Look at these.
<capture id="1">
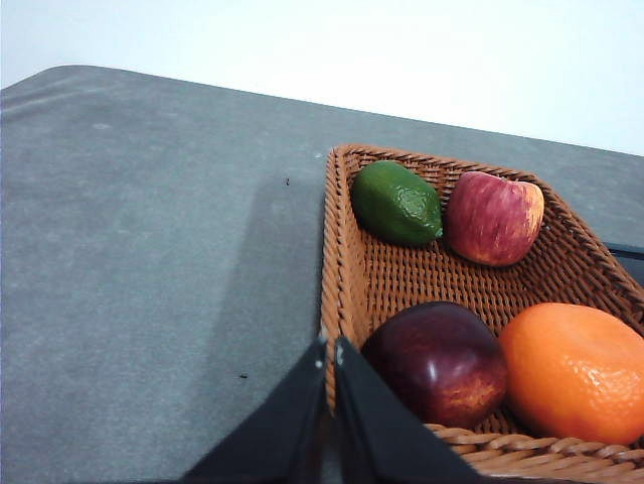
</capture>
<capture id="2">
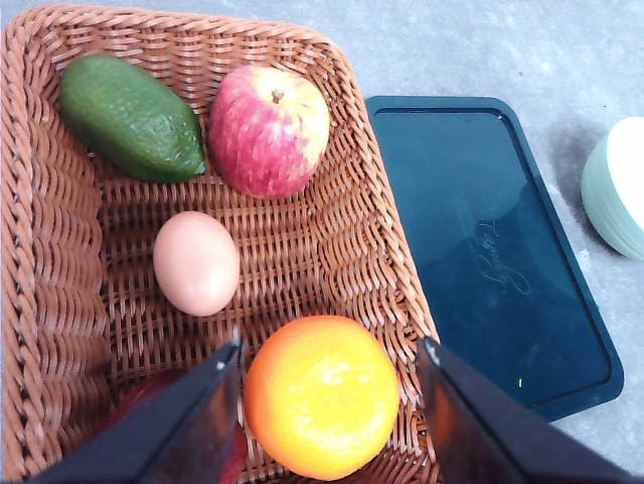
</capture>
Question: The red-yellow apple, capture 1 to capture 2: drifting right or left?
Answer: left

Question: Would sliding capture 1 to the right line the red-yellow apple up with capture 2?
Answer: no

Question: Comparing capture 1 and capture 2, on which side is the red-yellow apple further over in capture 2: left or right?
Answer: left

